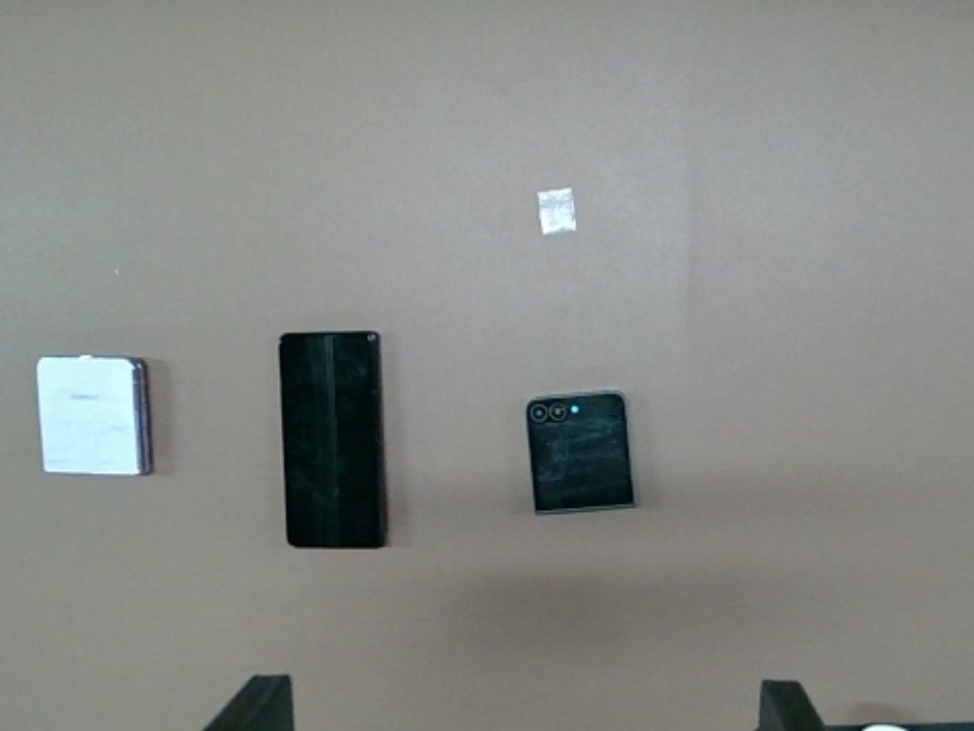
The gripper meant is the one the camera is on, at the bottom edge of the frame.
need to line the fingers up with the long slim black phone at 333,452, which way, left or right? Return JSON.

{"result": "left"}

How far does the hand need to go straight ahead to be even with the long slim black phone at 333,452? (in m) Return JSON.

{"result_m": 0.405}

The gripper must shift which way to line up with the small black phone at 578,442, left or right? Return JSON.

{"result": "right"}

Ignoring left-right and up-down, how far ahead of the fingers along the gripper's axis is the small black phone at 578,442? (in m) Return JSON.

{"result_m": 0.402}

